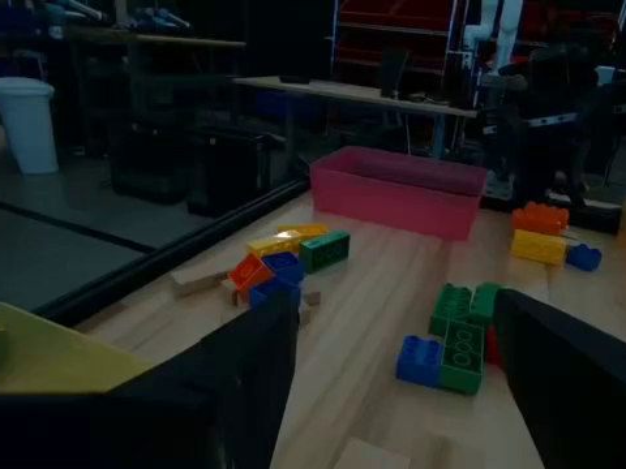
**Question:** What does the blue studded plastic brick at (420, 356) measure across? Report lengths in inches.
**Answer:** 1.2 in

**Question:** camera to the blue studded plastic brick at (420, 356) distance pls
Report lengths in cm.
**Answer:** 33.1 cm

